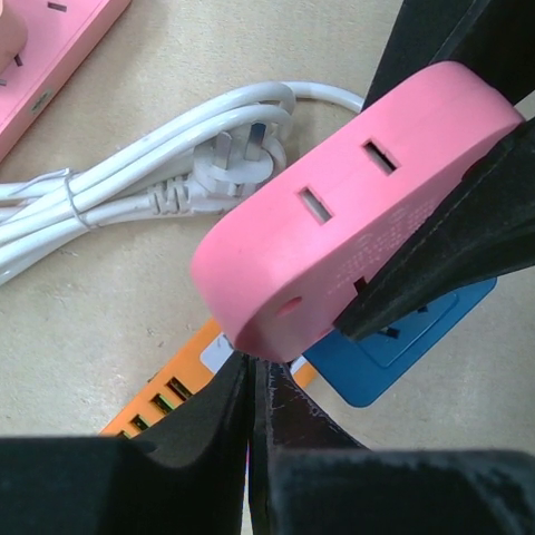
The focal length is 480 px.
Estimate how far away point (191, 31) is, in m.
0.24
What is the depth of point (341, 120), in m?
0.23
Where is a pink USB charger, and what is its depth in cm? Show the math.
Pixel: (291, 253)
Edges: (222, 328), (475, 75)
Size in the image = √((475 - 222)² + (328 - 75)²) = 358 px
Physical size ≈ 5.9 cm
Distance from the camera = focal length × physical size / size in the image = 480 × 5.9 / 358 = 7.9 cm
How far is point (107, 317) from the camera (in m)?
0.23
